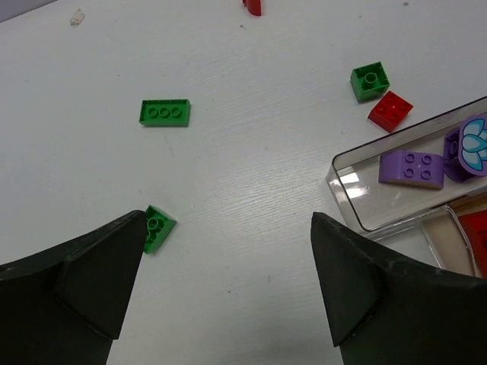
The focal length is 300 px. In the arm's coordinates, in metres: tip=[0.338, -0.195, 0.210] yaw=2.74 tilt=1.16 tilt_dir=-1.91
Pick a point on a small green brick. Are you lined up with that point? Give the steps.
Small green brick: at (157, 113)
Where the gripper would land if it went straight down: (259, 246)
Gap right in the picture: about -0.129 m
Gap up in the picture: about 0.170 m
Picture right, in the arm's axes = (cos(yaw), sin(yaw)) = (cos(2.74), sin(2.74)) = (-0.920, 0.391)
Picture up, in the arm's axes = (-sin(yaw), cos(yaw)) = (-0.391, -0.920)
Move = gap right * picture right + gap up * picture up = -0.129 * (-0.920, 0.391) + 0.170 * (-0.391, -0.920) = (0.052, -0.207) m
New position = tip + move = (0.338, -0.195) + (0.052, -0.207) = (0.390, -0.402) m
Distance to move = sqrt(0.052^2 + (-0.207)^2) = 0.213 m
Lined up (within 0.02 m)? 0.213 >= 0.02, so no
